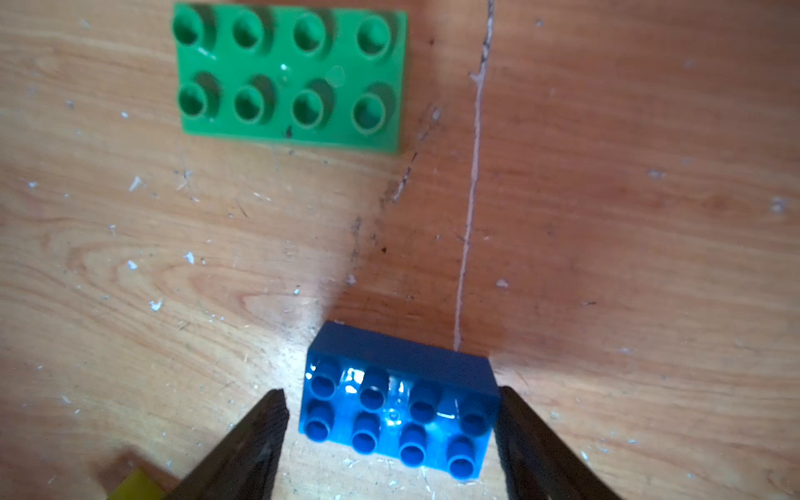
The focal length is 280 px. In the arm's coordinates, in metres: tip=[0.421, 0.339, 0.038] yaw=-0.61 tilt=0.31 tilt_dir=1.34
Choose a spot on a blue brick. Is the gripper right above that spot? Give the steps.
Blue brick: pixel (398, 406)
Going straight down, the gripper lands at: (393, 404)
Offset right in the picture ≈ 0.002 m
Offset up in the picture ≈ 0.001 m
Picture right, in the arm's axes = (cos(yaw), sin(yaw)) = (cos(-0.61), sin(-0.61)) = (0.820, -0.573)
Picture up, in the arm's axes = (-sin(yaw), cos(yaw)) = (0.573, 0.820)
Move = offset right × picture right + offset up × picture up = 0.002 × (0.820, -0.573) + 0.001 × (0.573, 0.820) = (0.002, 0.000) m
Goal = tip + move = (0.421, 0.339) + (0.002, 0.000) = (0.423, 0.339) m
Distance to move = √(0.002² + 0.000²) = 0.002 m
Lined up (within 0.02 m)? 0.002 < 0.02, so yes
